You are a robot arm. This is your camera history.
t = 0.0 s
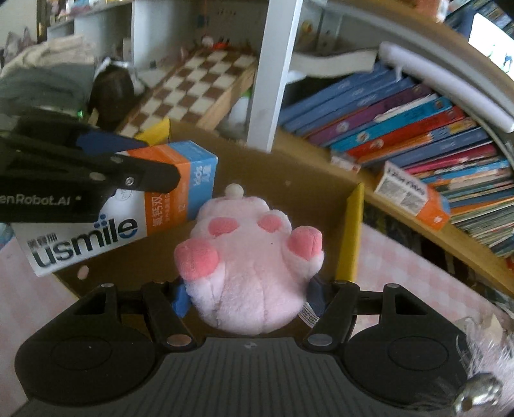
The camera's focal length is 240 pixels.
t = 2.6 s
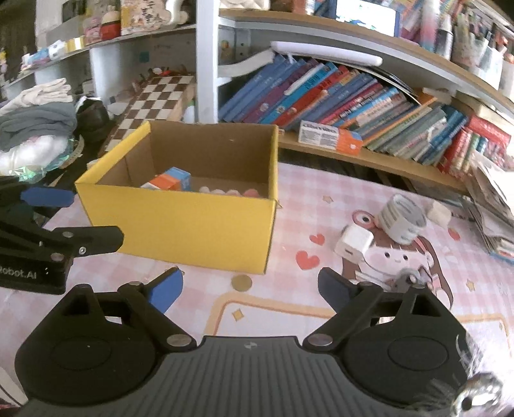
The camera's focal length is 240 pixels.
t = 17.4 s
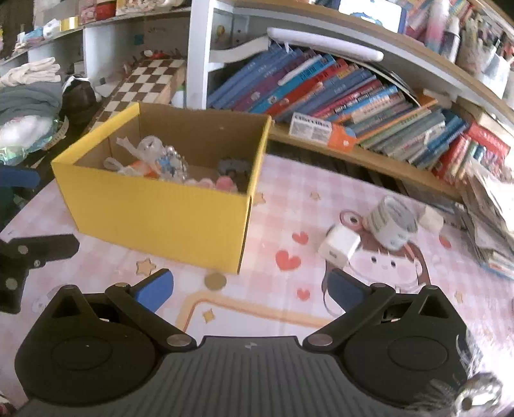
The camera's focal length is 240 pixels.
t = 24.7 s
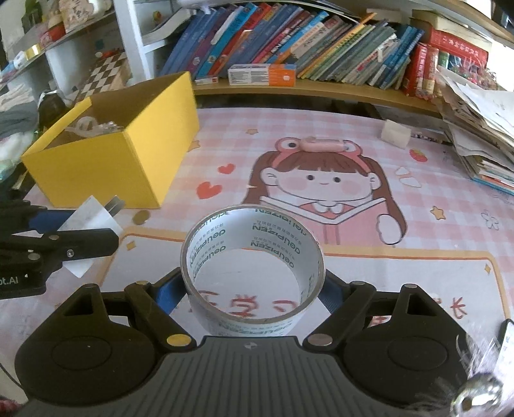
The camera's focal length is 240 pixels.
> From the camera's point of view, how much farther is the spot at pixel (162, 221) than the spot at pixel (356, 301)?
~0.210 m.
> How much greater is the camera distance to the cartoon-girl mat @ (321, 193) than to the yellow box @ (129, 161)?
~0.056 m.
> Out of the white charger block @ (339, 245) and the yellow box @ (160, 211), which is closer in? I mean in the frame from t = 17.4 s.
The yellow box.
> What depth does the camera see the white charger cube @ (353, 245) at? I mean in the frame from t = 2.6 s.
~0.308 m.
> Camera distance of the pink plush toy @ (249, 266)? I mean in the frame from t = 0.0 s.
~0.112 m.
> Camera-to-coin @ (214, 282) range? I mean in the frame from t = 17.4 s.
~0.266 m.
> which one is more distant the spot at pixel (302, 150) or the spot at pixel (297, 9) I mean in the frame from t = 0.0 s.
The spot at pixel (302, 150).
